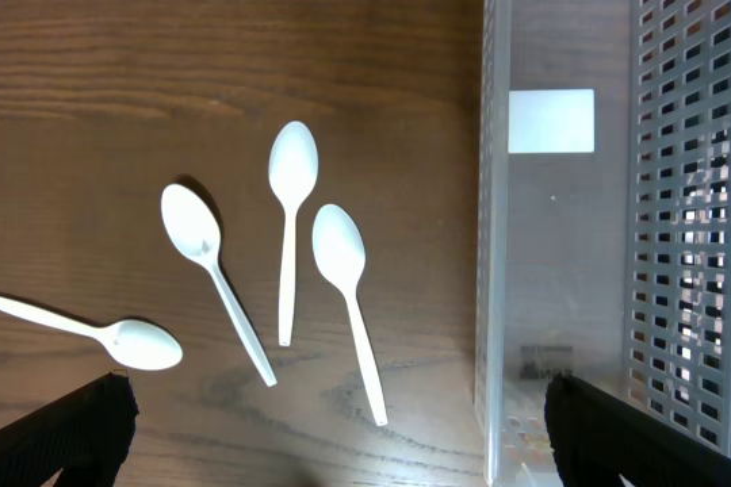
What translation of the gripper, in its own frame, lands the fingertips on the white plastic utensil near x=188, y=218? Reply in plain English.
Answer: Move the gripper 4.3 inches to the left, 2.2 inches down and 9.1 inches forward.
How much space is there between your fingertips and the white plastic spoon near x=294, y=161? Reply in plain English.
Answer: About 9.9 inches straight-line.
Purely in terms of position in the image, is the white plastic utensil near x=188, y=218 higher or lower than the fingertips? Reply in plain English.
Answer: The white plastic utensil near x=188, y=218 is higher in the image.
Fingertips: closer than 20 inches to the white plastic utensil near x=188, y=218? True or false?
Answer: true
